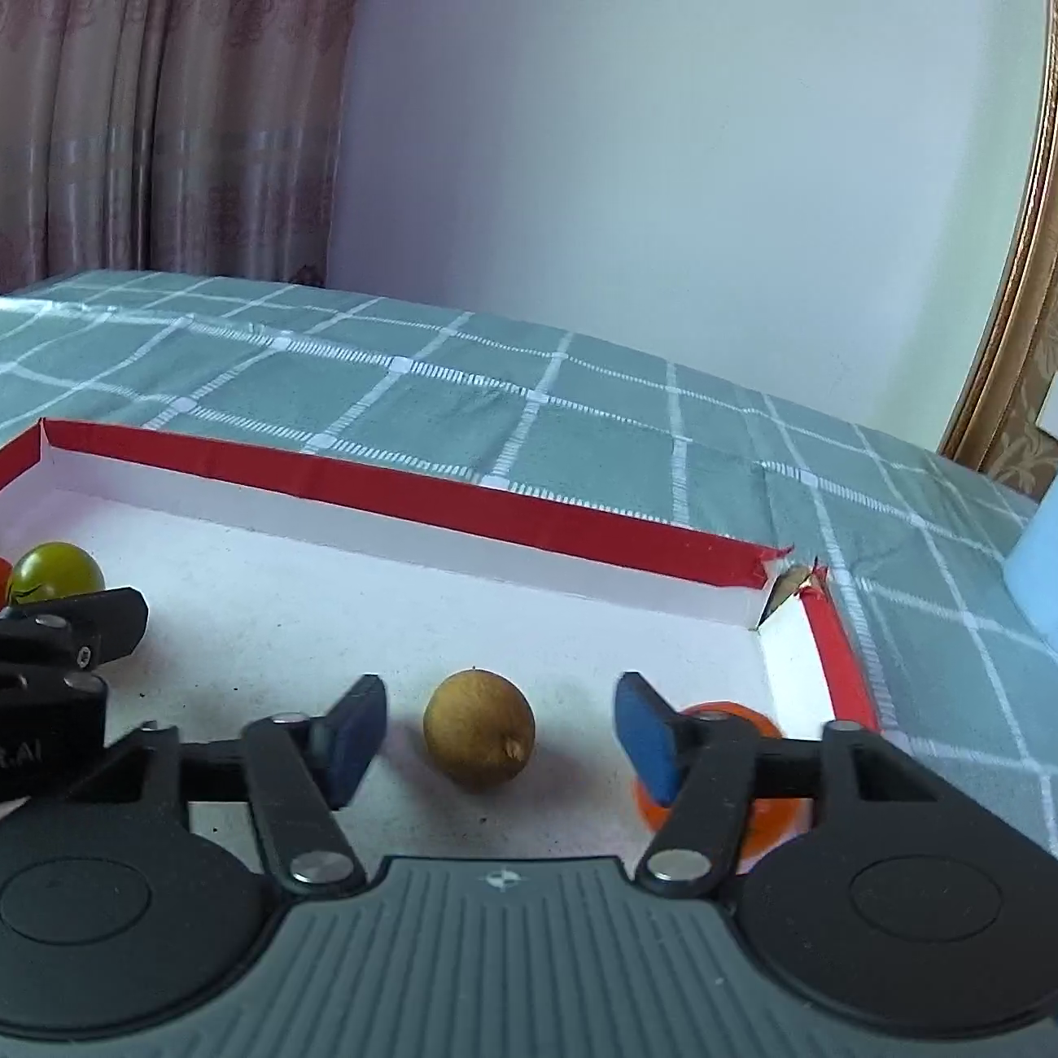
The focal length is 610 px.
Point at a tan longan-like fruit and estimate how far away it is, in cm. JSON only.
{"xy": [478, 727], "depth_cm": 14.8}
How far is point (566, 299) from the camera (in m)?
1.021
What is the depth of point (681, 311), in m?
0.940
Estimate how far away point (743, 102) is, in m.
0.714
